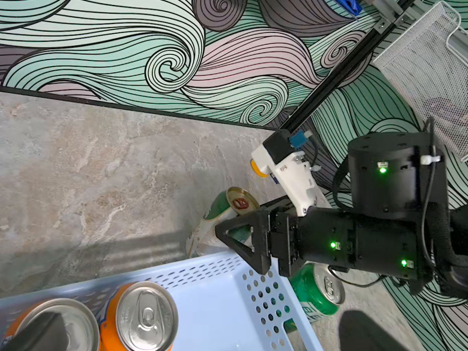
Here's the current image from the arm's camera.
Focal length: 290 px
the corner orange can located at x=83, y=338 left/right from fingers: 8.2 cm left.
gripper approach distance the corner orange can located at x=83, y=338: 6.4 cm.
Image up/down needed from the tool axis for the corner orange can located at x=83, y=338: Down.
